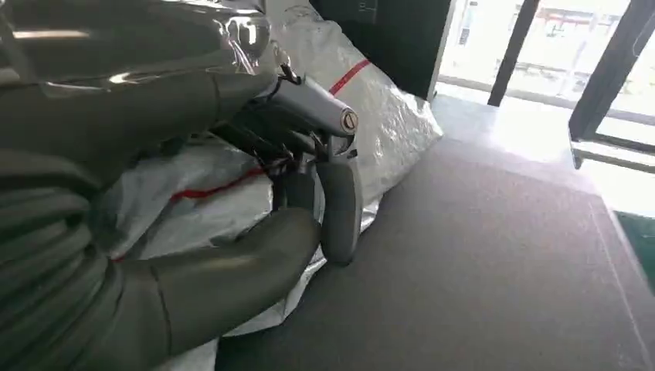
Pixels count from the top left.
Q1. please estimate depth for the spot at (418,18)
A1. 9.7 inches

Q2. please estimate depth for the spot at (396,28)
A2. 10.1 inches

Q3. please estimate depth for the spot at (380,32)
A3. 10.4 inches

